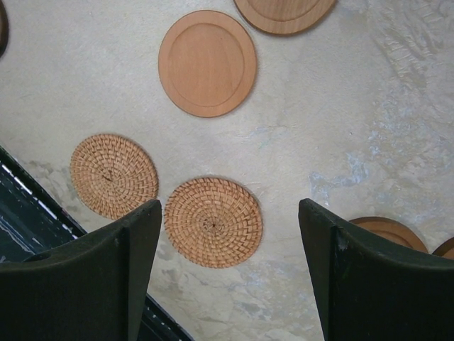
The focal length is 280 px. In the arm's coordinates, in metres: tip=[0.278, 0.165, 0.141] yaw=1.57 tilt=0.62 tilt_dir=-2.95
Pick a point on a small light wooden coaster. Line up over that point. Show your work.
Small light wooden coaster: pixel (385, 227)
Spot straight below the gripper: (248, 152)
Gap right in the picture ≈ 0.133 m
Gap up in the picture ≈ -0.068 m
Picture right, in the arm's axes = (cos(yaw), sin(yaw)) = (cos(1.57), sin(1.57)) = (0.001, 1.000)
Picture up, in the arm's axes = (-sin(yaw), cos(yaw)) = (-1.000, 0.001)
Move = gap right × picture right + gap up × picture up = 0.133 × (0.001, 1.000) + (-0.068) × (-1.000, 0.001) = (0.068, 0.133) m
New position = tip + move = (0.278, 0.165) + (0.068, 0.133) = (0.346, 0.298) m
Length of the move = √(0.068² + 0.133²) = 0.149 m
Lined up before moving (within 0.02 m)? 0.149 ≥ 0.02, so no
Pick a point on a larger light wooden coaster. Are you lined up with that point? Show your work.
Larger light wooden coaster: pixel (207, 58)
Spot straight below the gripper: (248, 152)
Gap right in the picture ≈ -0.038 m
Gap up in the picture ≈ 0.086 m
Picture right, in the arm's axes = (cos(yaw), sin(yaw)) = (cos(1.57), sin(1.57)) = (0.001, 1.000)
Picture up, in the arm's axes = (-sin(yaw), cos(yaw)) = (-1.000, 0.001)
Move = gap right × picture right + gap up × picture up = -0.038 × (0.001, 1.000) + 0.086 × (-1.000, 0.001) = (-0.086, -0.038) m
New position = tip + move = (0.278, 0.165) + (-0.086, -0.038) = (0.192, 0.127) m
Length of the move = √((-0.086)² + (-0.038)²) = 0.094 m
Lined up (within 0.02 m)? 0.094 ≥ 0.02, so no
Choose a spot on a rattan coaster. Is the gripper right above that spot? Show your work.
Rattan coaster: pixel (211, 214)
Spot straight below the gripper: (248, 152)
Gap right in the picture ≈ -0.038 m
Gap up in the picture ≈ -0.066 m
Picture right, in the arm's axes = (cos(yaw), sin(yaw)) = (cos(1.57), sin(1.57)) = (0.001, 1.000)
Picture up, in the arm's axes = (-sin(yaw), cos(yaw)) = (-1.000, 0.001)
Move = gap right × picture right + gap up × picture up = -0.038 × (0.001, 1.000) + (-0.066) × (-1.000, 0.001) = (0.066, -0.038) m
New position = tip + move = (0.278, 0.165) + (0.066, -0.038) = (0.344, 0.127) m
Length of the move = √(0.066² + (-0.038)²) = 0.076 m
Lined up (within 0.02 m)? 0.076 ≥ 0.02, so no
